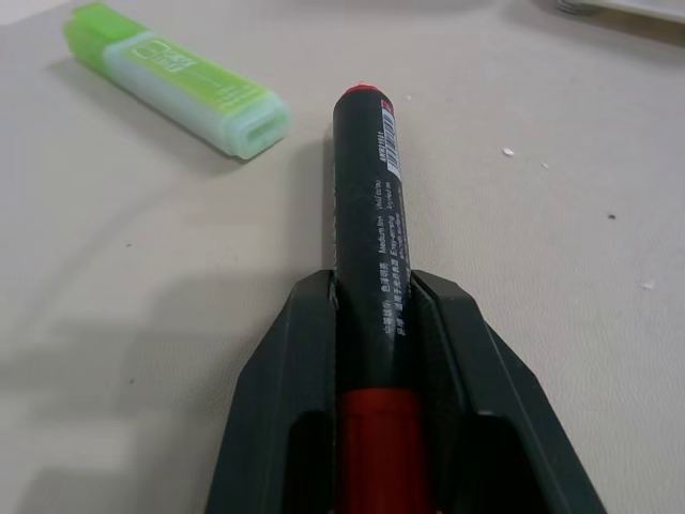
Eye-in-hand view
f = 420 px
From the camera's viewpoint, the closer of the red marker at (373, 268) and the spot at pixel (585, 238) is the red marker at (373, 268).
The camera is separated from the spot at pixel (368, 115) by twelve centimetres.
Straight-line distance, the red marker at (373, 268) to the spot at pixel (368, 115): five centimetres.
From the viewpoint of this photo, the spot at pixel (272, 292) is eleven centimetres away.
